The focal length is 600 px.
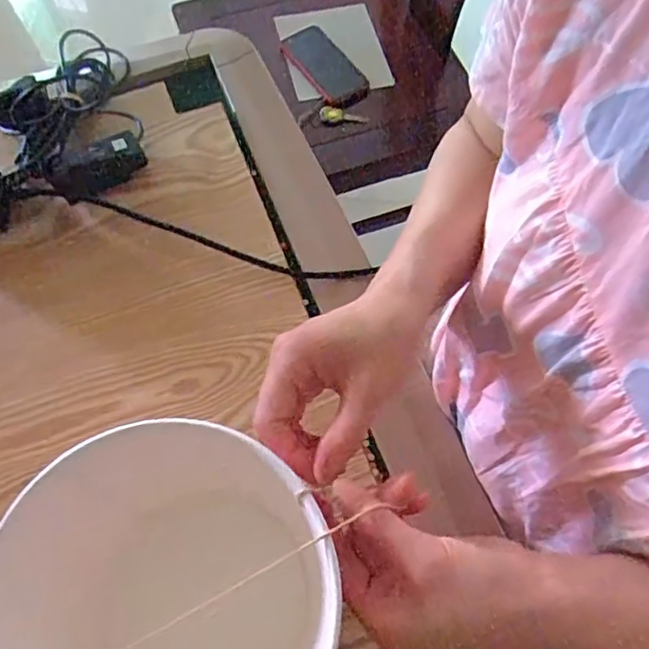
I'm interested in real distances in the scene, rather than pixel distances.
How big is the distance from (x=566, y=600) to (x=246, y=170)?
1.298ft

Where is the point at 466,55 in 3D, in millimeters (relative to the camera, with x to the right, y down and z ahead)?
(235, -446, 1003)

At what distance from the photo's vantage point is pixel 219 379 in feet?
1.45

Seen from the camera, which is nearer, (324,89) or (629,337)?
(629,337)

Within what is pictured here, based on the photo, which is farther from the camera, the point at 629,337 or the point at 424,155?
the point at 424,155

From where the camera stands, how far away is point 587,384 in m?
0.33

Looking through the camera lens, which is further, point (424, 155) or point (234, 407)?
point (424, 155)

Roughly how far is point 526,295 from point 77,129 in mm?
382

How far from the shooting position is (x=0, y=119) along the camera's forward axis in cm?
49.5

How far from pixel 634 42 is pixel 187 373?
339mm

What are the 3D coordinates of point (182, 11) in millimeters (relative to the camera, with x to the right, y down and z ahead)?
(-252, -554, 1066)

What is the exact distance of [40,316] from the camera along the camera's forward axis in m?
0.47

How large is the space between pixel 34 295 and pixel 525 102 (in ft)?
1.26

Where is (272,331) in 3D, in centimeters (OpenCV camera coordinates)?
(-4.0, 0.5, 46.2)

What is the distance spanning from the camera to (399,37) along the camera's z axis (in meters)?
1.05

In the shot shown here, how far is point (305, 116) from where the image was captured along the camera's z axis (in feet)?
3.18

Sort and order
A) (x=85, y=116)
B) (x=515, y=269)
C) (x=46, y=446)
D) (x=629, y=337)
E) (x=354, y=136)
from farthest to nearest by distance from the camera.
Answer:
(x=354, y=136)
(x=85, y=116)
(x=46, y=446)
(x=515, y=269)
(x=629, y=337)

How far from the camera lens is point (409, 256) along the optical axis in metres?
0.36

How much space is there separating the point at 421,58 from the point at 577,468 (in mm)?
864

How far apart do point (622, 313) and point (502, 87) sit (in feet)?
0.48

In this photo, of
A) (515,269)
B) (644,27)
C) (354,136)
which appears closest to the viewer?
(644,27)

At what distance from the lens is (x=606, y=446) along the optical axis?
0.32m

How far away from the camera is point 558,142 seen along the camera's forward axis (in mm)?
312
